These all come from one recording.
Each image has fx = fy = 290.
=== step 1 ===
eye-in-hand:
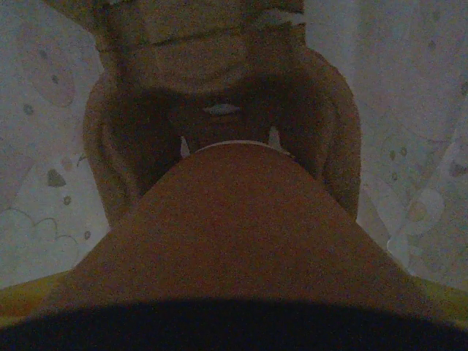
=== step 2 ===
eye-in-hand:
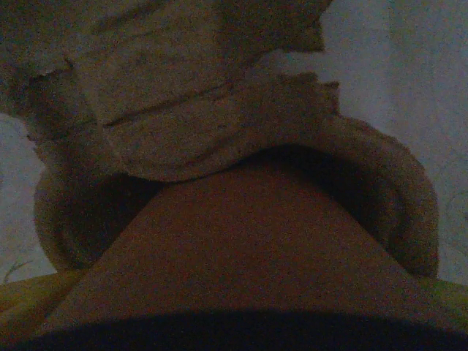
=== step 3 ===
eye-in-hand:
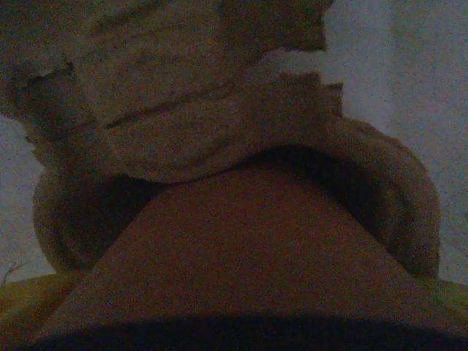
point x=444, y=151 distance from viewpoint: 96 millimetres
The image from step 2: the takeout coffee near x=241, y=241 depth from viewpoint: 60 millimetres
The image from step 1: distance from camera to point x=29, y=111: 153 millimetres
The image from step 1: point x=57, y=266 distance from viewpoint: 220 millimetres
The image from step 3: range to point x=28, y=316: 66 millimetres
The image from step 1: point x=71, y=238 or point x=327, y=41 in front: point x=327, y=41
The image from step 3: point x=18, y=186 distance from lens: 117 millimetres
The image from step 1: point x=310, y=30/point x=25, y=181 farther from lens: point x=25, y=181
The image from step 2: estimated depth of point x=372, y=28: 79 millimetres
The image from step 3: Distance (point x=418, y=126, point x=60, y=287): 117 millimetres
